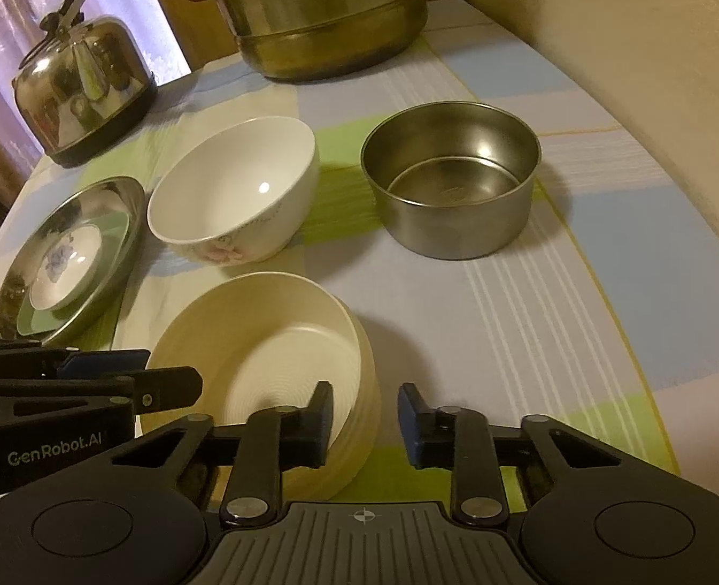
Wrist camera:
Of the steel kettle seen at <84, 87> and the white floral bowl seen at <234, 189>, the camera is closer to the white floral bowl.
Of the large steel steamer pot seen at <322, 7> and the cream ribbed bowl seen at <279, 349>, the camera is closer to the cream ribbed bowl.
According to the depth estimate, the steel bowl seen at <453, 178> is 0.278 m from the camera.
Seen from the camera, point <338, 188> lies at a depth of 0.300 m.
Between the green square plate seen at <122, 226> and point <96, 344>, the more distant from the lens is the green square plate seen at <122, 226>.
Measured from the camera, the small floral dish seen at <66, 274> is 0.328 m away.
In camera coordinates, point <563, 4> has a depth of 0.301 m.
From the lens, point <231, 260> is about 0.228 m away.
